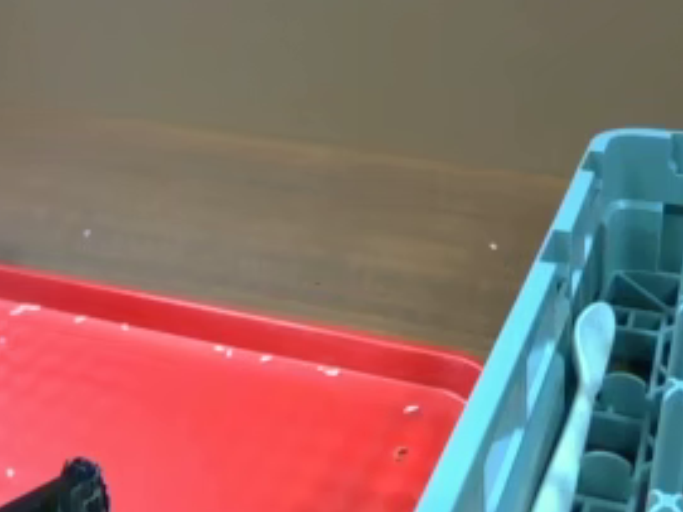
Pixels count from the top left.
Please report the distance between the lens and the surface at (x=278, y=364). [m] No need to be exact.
0.44m.
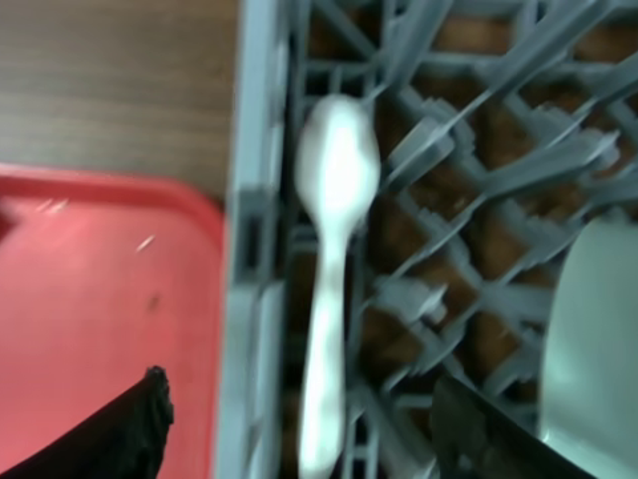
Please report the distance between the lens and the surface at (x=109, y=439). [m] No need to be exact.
0.06m.
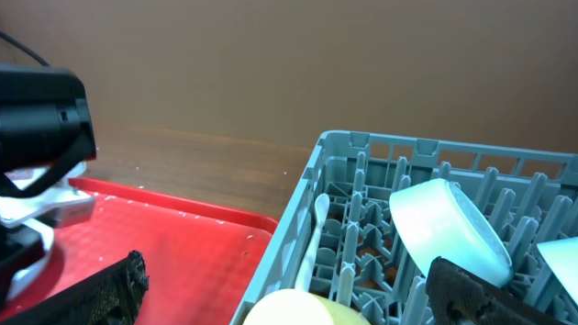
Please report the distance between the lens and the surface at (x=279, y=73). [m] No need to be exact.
0.61m.
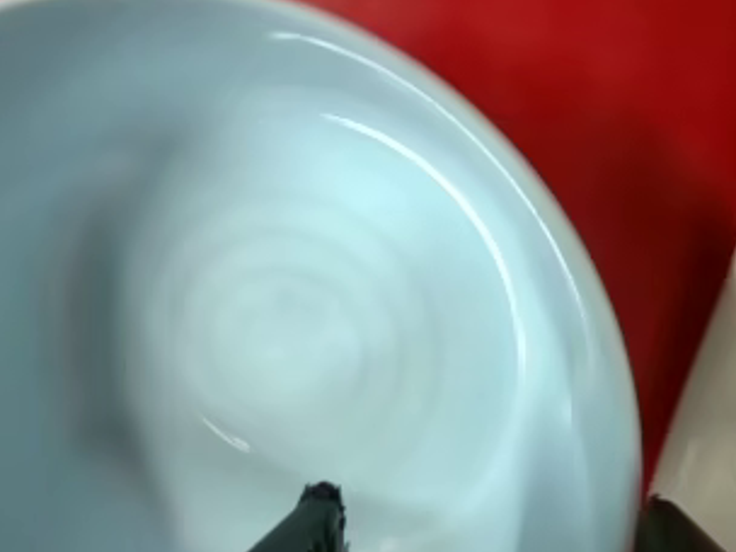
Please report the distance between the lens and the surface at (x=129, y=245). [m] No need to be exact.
0.14m.
